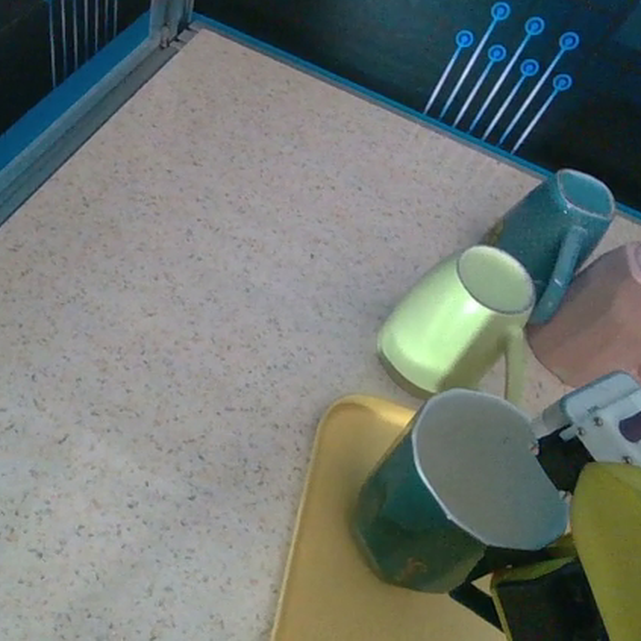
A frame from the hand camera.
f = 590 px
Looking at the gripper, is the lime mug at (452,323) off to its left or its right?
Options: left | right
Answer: right
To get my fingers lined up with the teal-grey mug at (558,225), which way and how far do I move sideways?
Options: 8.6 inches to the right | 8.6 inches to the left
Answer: 8.6 inches to the right
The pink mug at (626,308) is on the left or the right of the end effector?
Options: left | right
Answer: right
